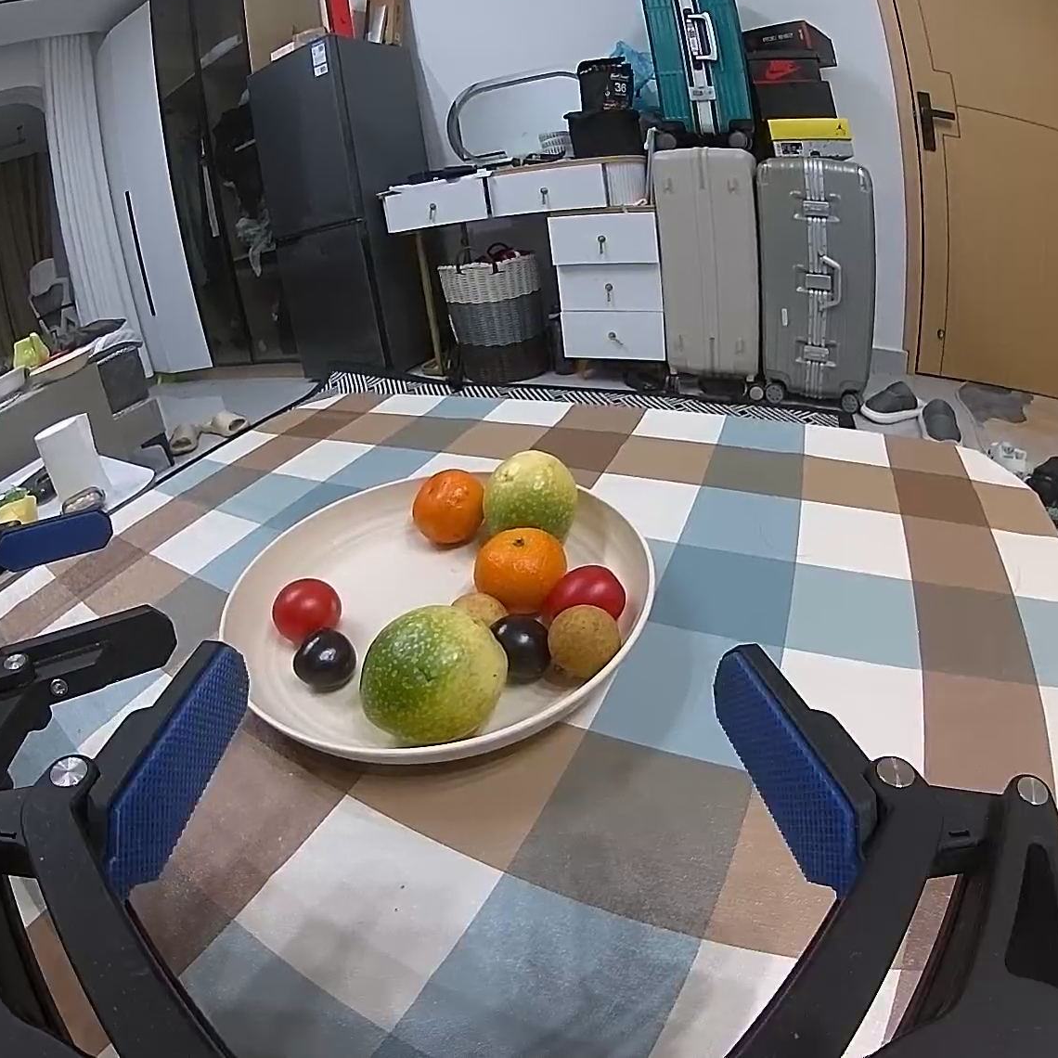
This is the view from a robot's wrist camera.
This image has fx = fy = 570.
Query: Could you tell me whether the large green fruit located at (432, 670) would fit into a gap 2 cm wide? Write 1 for yes and 0 for no.
Result: 0
Query: quick check: the plate located at (364, 545) or the large green fruit located at (432, 670) closer to cam?
Result: large green fruit
